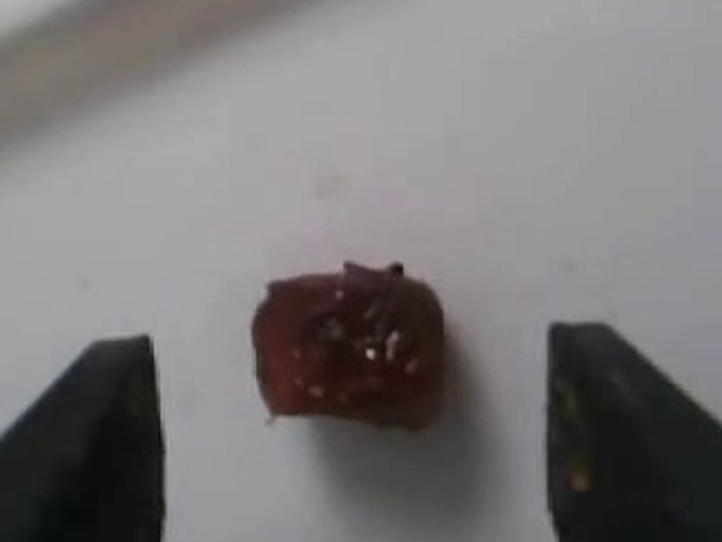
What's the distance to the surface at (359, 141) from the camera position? 0.148 metres from the camera.
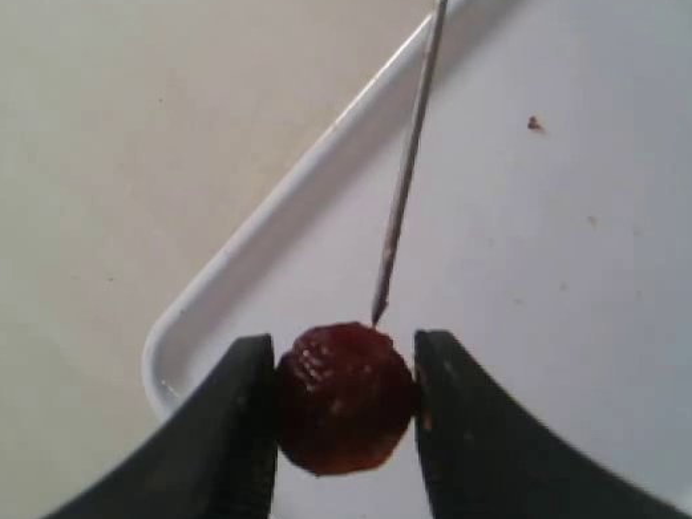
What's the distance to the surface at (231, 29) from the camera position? 0.264 metres from the camera.
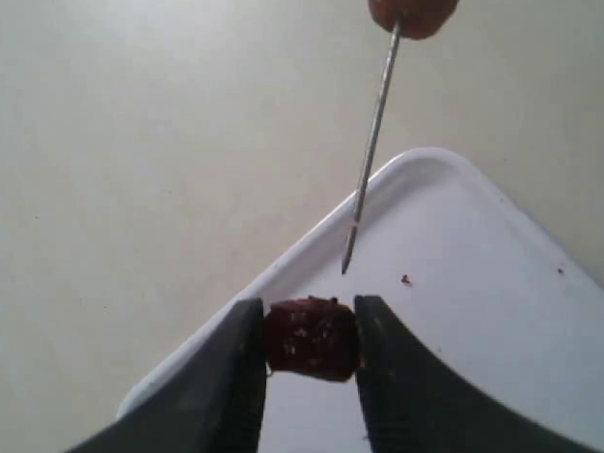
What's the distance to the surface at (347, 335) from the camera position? 0.116 metres from the camera.
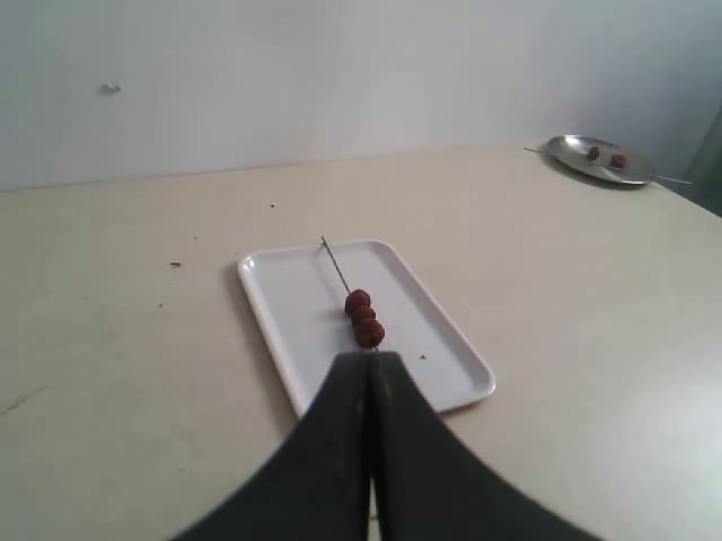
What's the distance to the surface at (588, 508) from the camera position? 0.437 metres from the camera.
